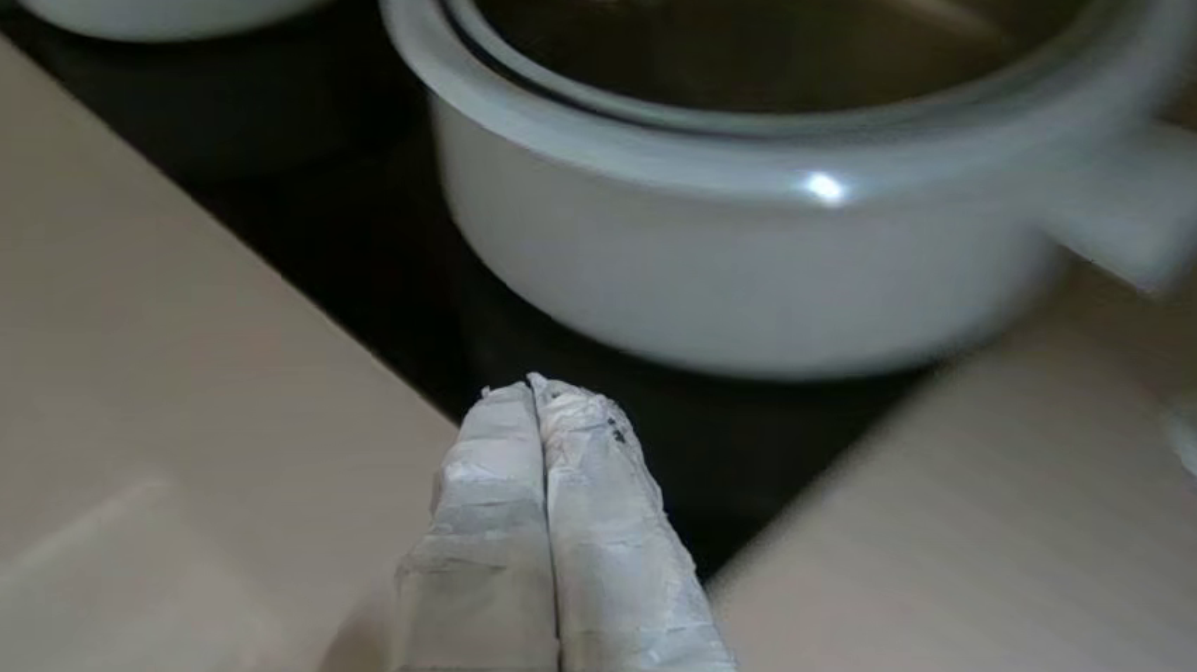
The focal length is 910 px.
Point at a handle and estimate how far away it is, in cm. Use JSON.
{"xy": [1140, 201], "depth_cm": 31.3}
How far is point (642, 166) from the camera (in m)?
0.32
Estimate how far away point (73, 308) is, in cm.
47.2
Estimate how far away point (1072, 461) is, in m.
0.37
